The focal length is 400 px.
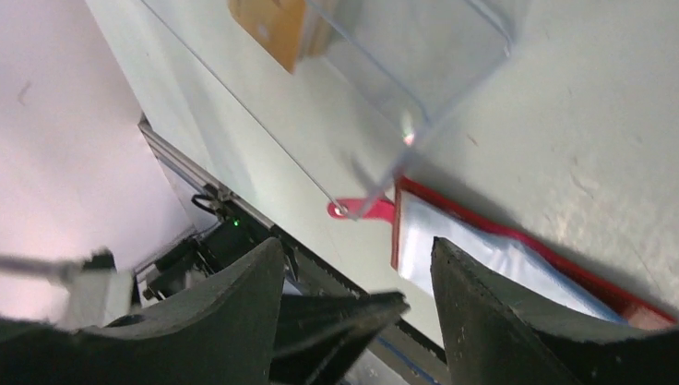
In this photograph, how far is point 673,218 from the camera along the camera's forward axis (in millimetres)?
147

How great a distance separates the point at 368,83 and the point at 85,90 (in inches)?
22.65

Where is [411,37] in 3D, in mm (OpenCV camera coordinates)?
(35, -74, 190)

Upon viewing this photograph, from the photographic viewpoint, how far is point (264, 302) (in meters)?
0.11

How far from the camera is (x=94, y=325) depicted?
157 millimetres

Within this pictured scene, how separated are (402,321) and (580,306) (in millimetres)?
228

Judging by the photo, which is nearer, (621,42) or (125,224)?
(621,42)

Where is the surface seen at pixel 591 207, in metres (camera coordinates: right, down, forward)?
(0.113, 0.007, 0.170)

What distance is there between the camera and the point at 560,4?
13.5cm

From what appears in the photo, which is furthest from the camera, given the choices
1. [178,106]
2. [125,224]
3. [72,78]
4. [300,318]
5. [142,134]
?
[125,224]

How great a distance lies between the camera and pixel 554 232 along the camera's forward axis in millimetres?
193

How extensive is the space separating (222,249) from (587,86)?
0.47m

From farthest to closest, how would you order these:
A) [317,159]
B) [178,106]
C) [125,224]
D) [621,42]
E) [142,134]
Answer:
[125,224] → [142,134] → [178,106] → [317,159] → [621,42]

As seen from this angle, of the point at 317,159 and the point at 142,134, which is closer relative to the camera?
the point at 317,159

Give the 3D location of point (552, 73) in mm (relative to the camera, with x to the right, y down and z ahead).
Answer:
(83, -46, 151)

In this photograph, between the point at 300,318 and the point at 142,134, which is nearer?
the point at 300,318

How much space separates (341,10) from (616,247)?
0.587 feet

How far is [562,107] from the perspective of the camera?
15.5 cm

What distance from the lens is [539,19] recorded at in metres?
0.14

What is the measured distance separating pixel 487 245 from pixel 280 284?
0.422ft

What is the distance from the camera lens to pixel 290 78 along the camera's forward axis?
0.942 ft

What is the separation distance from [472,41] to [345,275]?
31.3 centimetres

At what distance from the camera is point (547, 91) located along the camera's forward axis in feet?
0.51
